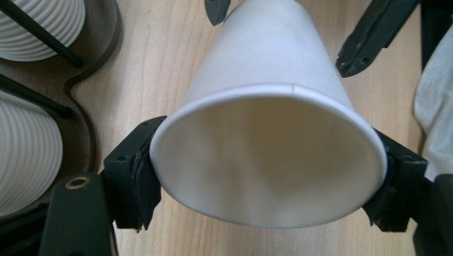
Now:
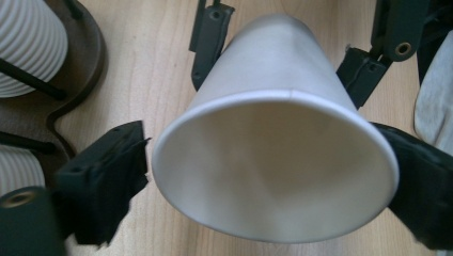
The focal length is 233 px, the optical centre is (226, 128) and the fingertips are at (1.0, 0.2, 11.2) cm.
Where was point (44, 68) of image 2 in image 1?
[65, 32]
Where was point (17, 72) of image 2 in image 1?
[43, 33]
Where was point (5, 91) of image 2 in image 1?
[28, 54]
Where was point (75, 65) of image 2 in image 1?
[92, 34]
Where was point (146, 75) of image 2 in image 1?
[160, 48]
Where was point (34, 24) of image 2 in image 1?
out of view
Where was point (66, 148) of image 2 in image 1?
[83, 114]
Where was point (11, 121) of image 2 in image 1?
[30, 84]
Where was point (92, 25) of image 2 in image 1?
out of view
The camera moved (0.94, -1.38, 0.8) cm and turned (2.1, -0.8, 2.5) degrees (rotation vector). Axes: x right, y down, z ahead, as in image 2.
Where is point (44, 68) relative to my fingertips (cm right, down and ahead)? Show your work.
Same point in image 1: (65, 32)
Lens distortion: small
Without the rotation = (65, 32) rotated by (-2.1, 0.8, -2.5) degrees = (68, 50)
Disparity in x = 68 − 44 = 24 px
Pixels from centre = 68 − 226 = -158 px
Depth = (focal length × move right − pixels from centre × move ahead) / disparity = (233 × 0.94 − (-158) × 0.8) / 24 = (219.02 − (-126.4)) / 24 = 345.42 / 24 = 14.4 cm
Right of the camera ≈ -11.4 cm
Down from the camera ≈ -3.7 cm
From the fingertips = (right, down, depth) − fingertips = (-11.4, -3.7, 14.4) − (1.0, 0.2, 11.2) = (-12.4, -3.9, 3.2) cm
Between the fingers? no
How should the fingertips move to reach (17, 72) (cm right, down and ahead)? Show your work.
Same point in image 1: (43, 33)
Lens distortion: small
Without the rotation = (43, 33) rotated by (-2.1, 0.8, -2.5) degrees = (47, 52)
Disparity in x = 47 − 17 = 30 px
Pixels from centre = 47 − 226 = -179 px
Depth = (focal length × move right − pixels from centre × move ahead) / disparity = (233 × 0.94 − (-179) × 0.8) / 30 = (219.02 − (-143.2)) / 30 = 362.22 / 30 = 12.1 cm
Right of the camera ≈ -11.0 cm
Down from the camera ≈ -3.0 cm
From the fingertips = (right, down, depth) − fingertips = (-11.0, -3.0, 12.1) − (1.0, 0.2, 11.2) = (-12.0, -3.2, 0.9) cm
Between the fingers? no
